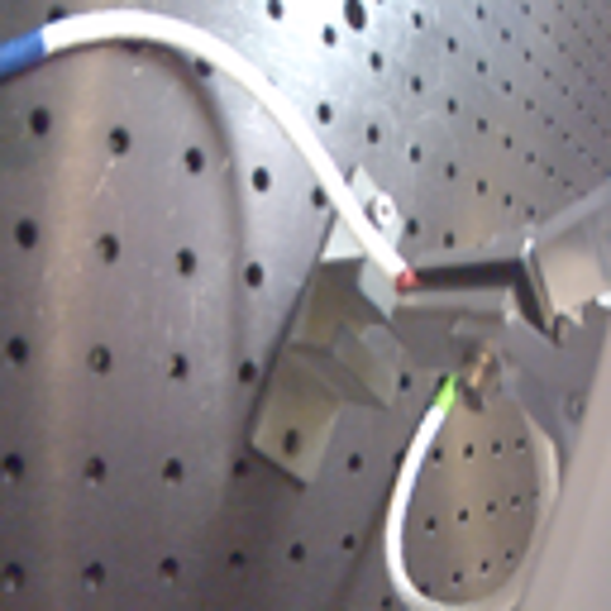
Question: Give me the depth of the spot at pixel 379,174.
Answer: 0.197 meters.

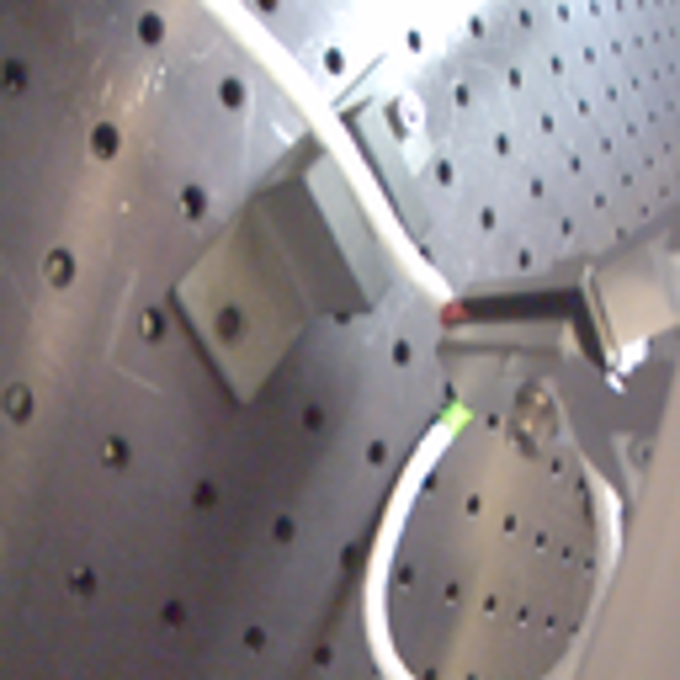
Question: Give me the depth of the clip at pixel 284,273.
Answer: 0.143 meters.

